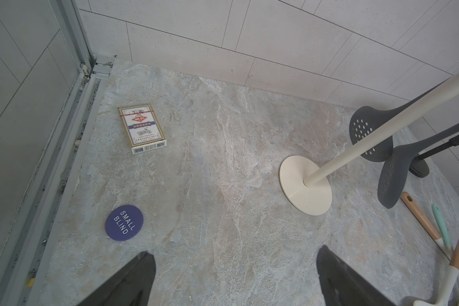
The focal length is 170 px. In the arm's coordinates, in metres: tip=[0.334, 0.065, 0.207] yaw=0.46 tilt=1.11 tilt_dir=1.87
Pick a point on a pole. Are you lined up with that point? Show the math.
Pole: pixel (397, 124)
Spot straight below the gripper: (193, 276)
Gap right in the picture ≈ 0.223 m
Gap up in the picture ≈ 0.154 m
Picture right, in the arm's axes = (cos(yaw), sin(yaw)) = (cos(0.46), sin(0.46)) = (0.896, 0.444)
Picture up, in the arm's axes = (-sin(yaw), cos(yaw)) = (-0.444, 0.896)
Move = gap right × picture right + gap up × picture up = 0.223 × (0.896, 0.444) + 0.154 × (-0.444, 0.896) = (0.131, 0.237) m
Goal = tip + move = (0.334, 0.065) + (0.131, 0.237) = (0.465, 0.302) m
Distance to move = √(0.131² + 0.237²) = 0.271 m
Lined up (within 0.02 m)? 0.271 ≥ 0.02, so no
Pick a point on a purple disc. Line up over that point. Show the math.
Purple disc: pixel (125, 218)
Spot straight below the gripper: (193, 276)
Gap right in the picture ≈ -0.108 m
Gap up in the picture ≈ 0.064 m
Picture right, in the arm's axes = (cos(yaw), sin(yaw)) = (cos(0.46), sin(0.46)) = (0.896, 0.444)
Picture up, in the arm's axes = (-sin(yaw), cos(yaw)) = (-0.444, 0.896)
Move = gap right × picture right + gap up × picture up = -0.108 × (0.896, 0.444) + 0.064 × (-0.444, 0.896) = (-0.125, 0.009) m
Goal = tip + move = (0.334, 0.065) + (-0.125, 0.009) = (0.209, 0.074) m
Distance to move = √((-0.125)² + 0.009²) = 0.125 m
Lined up before the move (within 0.02 m)? 0.125 ≥ 0.02, so no
